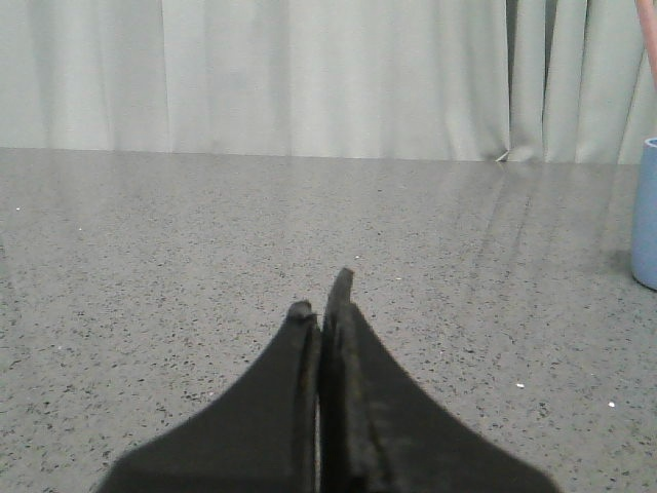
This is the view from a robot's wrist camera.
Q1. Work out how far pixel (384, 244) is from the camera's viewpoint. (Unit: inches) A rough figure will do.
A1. approximately 18in

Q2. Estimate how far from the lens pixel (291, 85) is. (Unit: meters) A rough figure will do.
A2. approximately 0.75m

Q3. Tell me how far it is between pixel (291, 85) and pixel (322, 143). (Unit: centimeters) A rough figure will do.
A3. approximately 10cm

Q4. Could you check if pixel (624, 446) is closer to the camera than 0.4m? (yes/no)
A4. yes

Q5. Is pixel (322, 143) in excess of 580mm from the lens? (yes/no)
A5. yes

